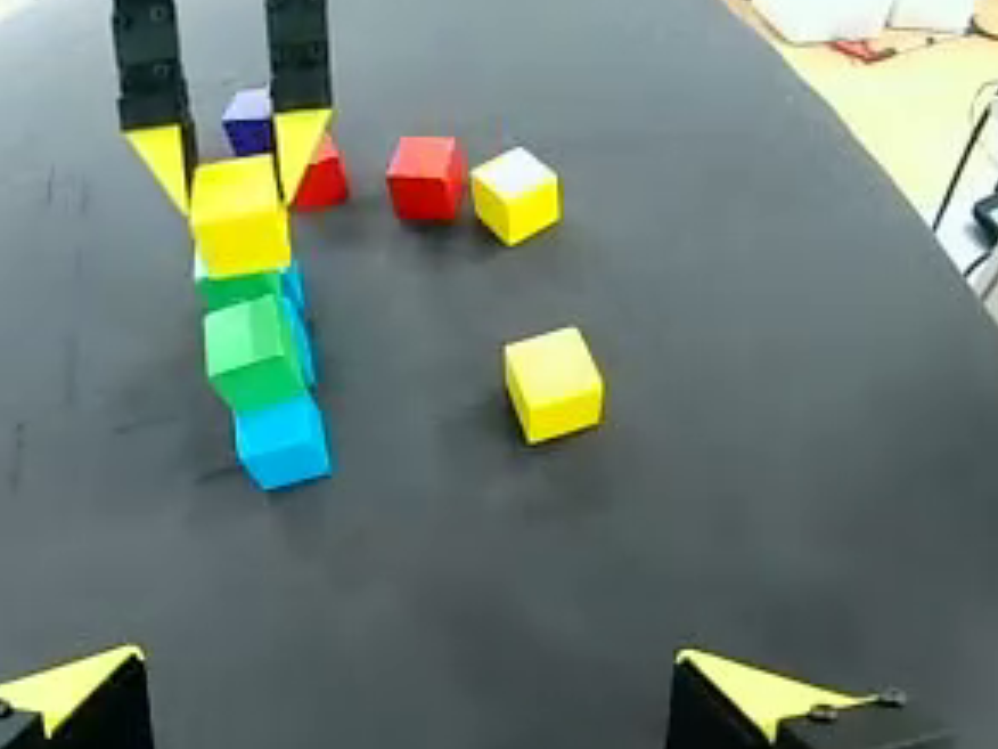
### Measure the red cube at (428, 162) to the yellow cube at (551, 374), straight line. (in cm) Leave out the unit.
13.6

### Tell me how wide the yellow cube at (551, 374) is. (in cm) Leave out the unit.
3.4

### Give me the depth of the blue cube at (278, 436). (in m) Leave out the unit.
0.274

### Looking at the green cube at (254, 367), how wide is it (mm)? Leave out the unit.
32

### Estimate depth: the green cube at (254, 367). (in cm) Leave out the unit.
26.0

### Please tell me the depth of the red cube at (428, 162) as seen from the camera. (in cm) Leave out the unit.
34.1

